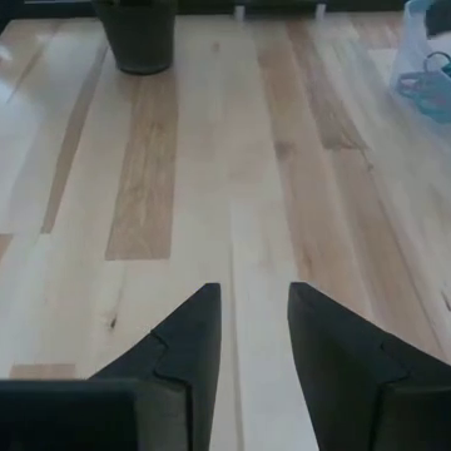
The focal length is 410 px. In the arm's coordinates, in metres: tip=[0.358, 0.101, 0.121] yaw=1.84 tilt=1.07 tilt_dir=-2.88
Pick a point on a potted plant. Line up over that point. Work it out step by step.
Potted plant: pixel (135, 19)
Going straight down, the gripper lands at: (236, 434)
Gap right in the image ≈ -0.088 m
Gap up in the image ≈ 0.347 m
Image right, in the arm's axes = (cos(yaw), sin(yaw)) = (cos(1.84), sin(1.84)) = (-0.266, 0.964)
Image up, in the arm's axes = (-sin(yaw), cos(yaw)) = (-0.964, -0.266)
Move = gap right · image right + gap up · image up = -0.088 · (-0.266, 0.964) + 0.347 · (-0.964, -0.266) = (-0.311, -0.177) m
Goal = tip + move = (0.358, 0.101) + (-0.311, -0.177) = (0.047, -0.076) m
Distance to move = √((-0.311)² + (-0.177)²) = 0.358 m
Lined up already (within 0.02 m)? 0.358 ≥ 0.02, so no
